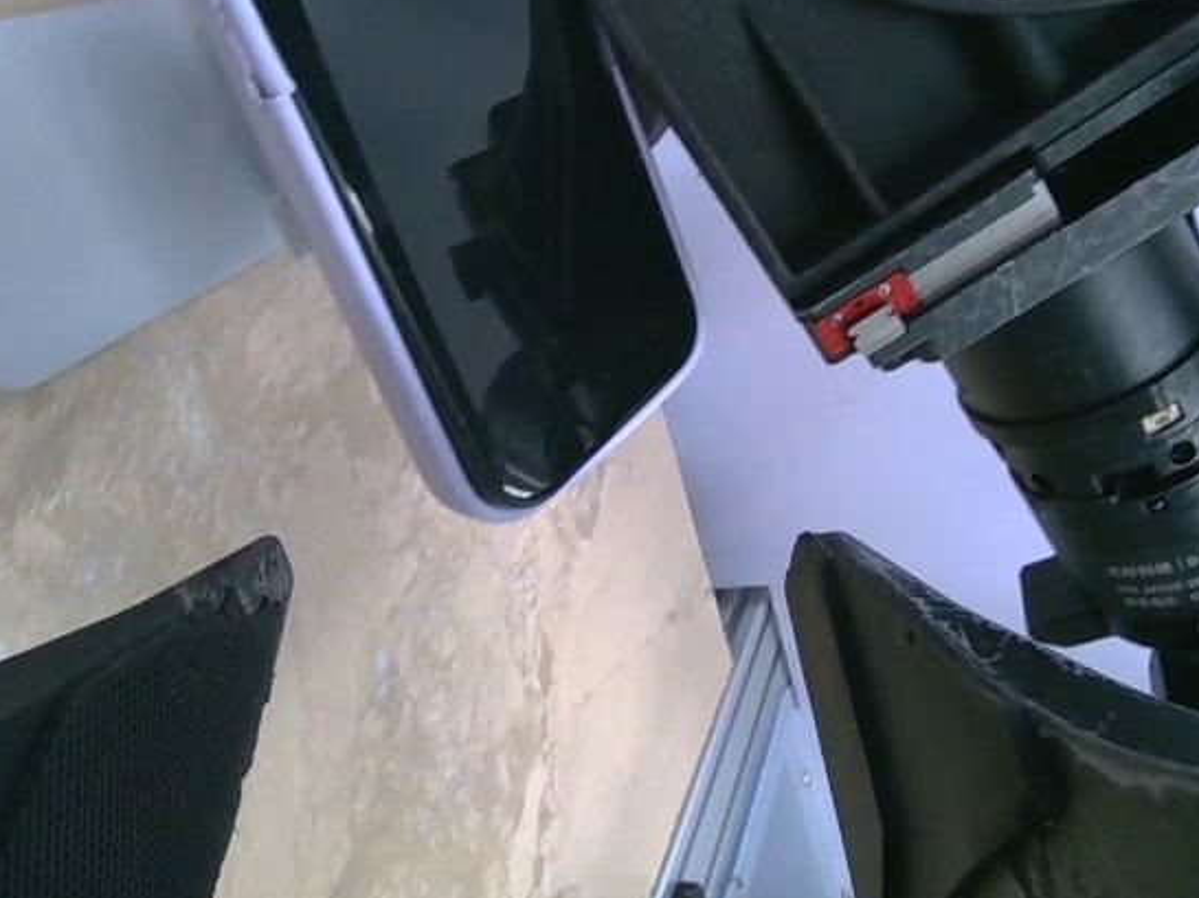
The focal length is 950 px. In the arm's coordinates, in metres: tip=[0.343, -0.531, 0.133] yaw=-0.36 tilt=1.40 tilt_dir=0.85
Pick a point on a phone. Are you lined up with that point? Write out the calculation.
Phone: pixel (402, 34)
Going straight down, the gripper lands at: (74, 596)
Gap right in the picture ≈ -0.035 m (measured parallel to the ground, though from here the point appears right of the landing spot)
Gap up in the picture ≈ 0.078 m
Picture right, in the arm's axes = (cos(yaw), sin(yaw)) = (cos(-0.36), sin(-0.36)) = (0.936, -0.352)
Picture up, in the arm's axes = (-sin(yaw), cos(yaw)) = (0.352, 0.936)
Move = gap right × picture right + gap up × picture up = -0.035 × (0.936, -0.352) + 0.078 × (0.352, 0.936) = (-0.005, 0.085) m
New position = tip + move = (0.343, -0.531) + (-0.005, 0.085) = (0.338, -0.446) m
Length of the move = √((-0.005)² + 0.085²) = 0.085 m
Lined up (within 0.02 m)? 0.085 ≥ 0.02, so no
